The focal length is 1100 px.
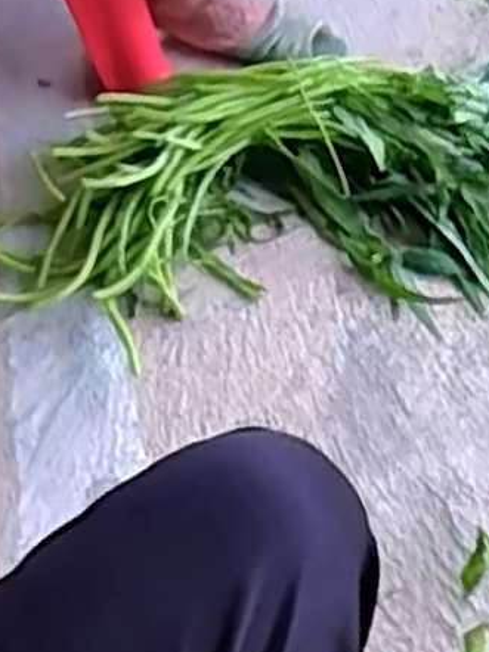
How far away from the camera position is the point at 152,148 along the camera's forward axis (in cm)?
111.5

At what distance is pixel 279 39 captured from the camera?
1.288 meters

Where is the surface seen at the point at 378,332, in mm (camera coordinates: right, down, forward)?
(133, 6, 1086)

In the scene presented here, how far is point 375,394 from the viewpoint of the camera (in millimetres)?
1043

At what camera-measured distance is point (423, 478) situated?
0.990m

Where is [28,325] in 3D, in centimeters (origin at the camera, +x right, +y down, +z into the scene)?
(-21.3, -0.2, 109.9)

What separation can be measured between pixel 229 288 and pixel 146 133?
18.3cm

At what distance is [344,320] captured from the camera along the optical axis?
1.094m

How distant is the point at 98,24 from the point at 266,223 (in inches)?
11.80

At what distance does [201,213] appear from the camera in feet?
3.763

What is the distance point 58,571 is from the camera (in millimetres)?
488

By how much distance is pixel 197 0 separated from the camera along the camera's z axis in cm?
126.7

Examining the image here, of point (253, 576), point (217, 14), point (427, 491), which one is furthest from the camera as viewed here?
point (217, 14)

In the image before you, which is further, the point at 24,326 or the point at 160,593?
the point at 24,326

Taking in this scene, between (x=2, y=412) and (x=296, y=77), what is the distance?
0.450 meters

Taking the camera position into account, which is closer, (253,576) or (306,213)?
(253,576)

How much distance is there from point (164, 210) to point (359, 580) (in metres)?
0.650

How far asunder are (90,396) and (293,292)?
0.224 meters

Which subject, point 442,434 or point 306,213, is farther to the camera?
point 306,213

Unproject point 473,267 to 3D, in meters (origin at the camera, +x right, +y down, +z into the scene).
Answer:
(0.232, -0.059, 1.104)

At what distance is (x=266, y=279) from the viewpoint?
1.116 metres

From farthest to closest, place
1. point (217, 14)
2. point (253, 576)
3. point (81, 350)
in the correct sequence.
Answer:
point (217, 14), point (81, 350), point (253, 576)

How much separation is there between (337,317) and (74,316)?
10.25 inches
